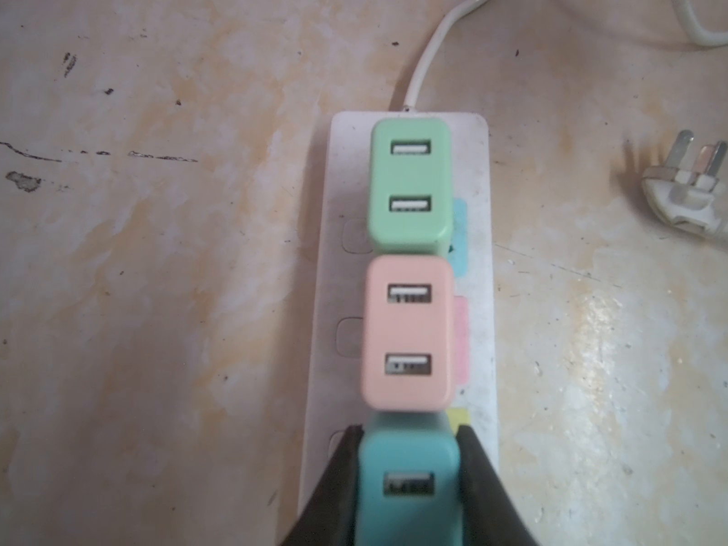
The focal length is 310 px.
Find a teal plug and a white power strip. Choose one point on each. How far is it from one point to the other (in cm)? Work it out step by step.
Teal plug: at (410, 508), depth ≈ 7.3 cm
White power strip: at (337, 408), depth ≈ 12.2 cm
Difference across the image ≈ 2.9 cm
Depth difference = 12.2 - 7.3 = 4.9 cm
Distance = sqrt(difference across the image^2 + depth difference^2) = sqrt(2.9^2 + 4.9^2) = 5.7 cm
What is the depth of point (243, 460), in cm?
14.7
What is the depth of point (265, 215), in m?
0.17
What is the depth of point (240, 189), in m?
0.17
